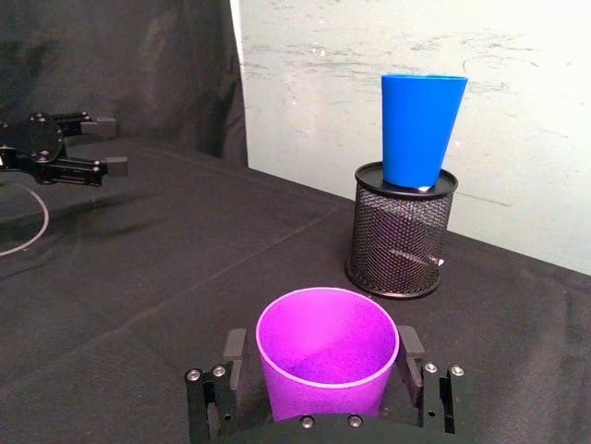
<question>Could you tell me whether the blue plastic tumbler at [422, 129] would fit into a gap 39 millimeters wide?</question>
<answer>no</answer>
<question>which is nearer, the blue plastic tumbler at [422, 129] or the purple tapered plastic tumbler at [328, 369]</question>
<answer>the purple tapered plastic tumbler</answer>
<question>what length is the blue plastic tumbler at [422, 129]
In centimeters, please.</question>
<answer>roughly 8.6 centimeters</answer>
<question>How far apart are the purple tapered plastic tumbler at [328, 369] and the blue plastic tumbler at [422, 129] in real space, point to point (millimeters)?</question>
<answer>roughly 178 millimeters</answer>
